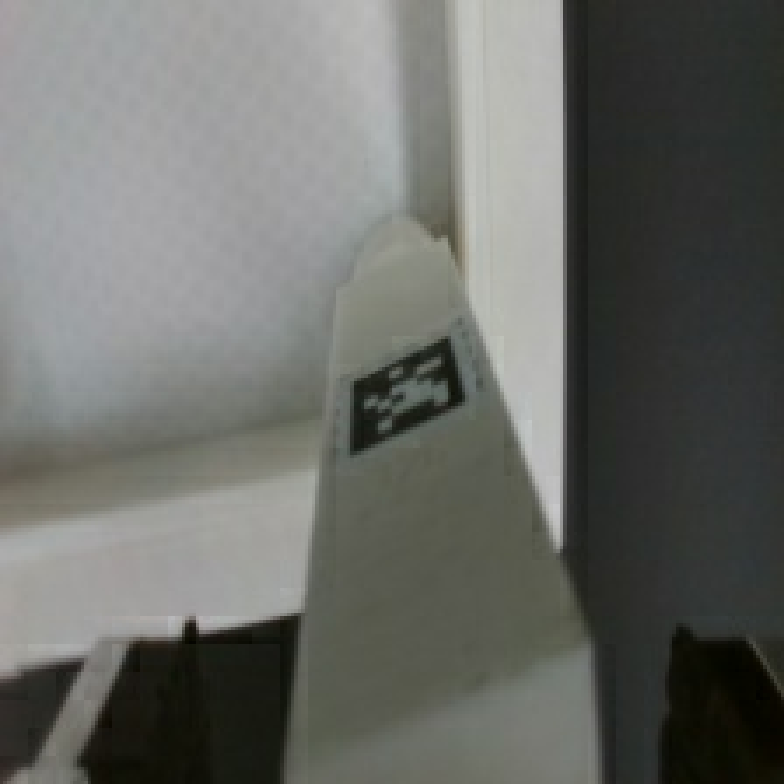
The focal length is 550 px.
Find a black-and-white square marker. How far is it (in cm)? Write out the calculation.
Position in the image: (411, 390)
Opposite edges: (351, 418), (456, 370)
Apparent span = √((456 − 351)² + (418 − 370)²) = 115 px
True span ≈ 2.0 cm
Distance from the camera = focal length × true span / apparent span = 550 × 2.0 / 115 = 9.6 cm
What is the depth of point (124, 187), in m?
0.172
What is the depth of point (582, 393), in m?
0.195
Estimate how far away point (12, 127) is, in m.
0.167
